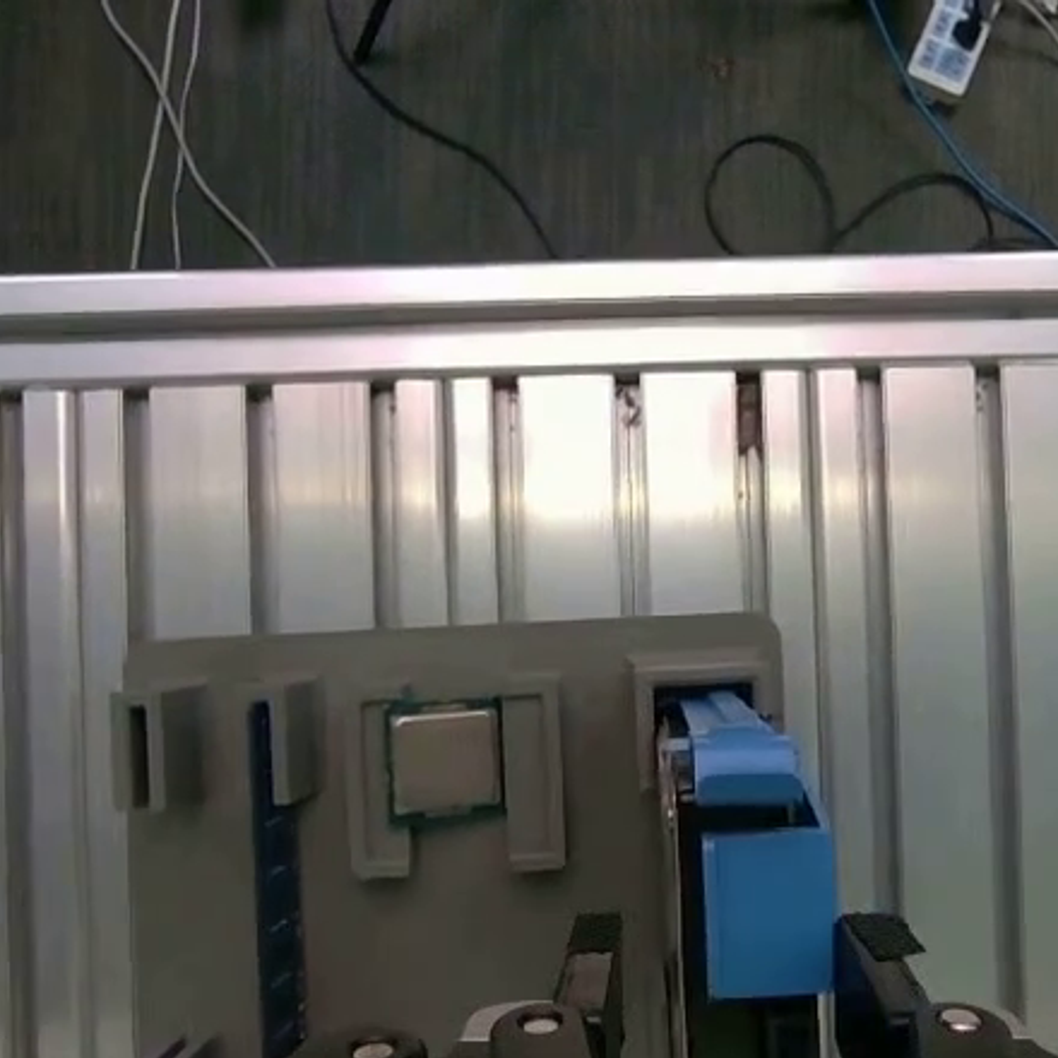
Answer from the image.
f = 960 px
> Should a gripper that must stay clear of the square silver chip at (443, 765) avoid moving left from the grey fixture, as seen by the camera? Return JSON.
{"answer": "no"}
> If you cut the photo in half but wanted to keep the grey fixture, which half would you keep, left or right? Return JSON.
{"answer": "left"}
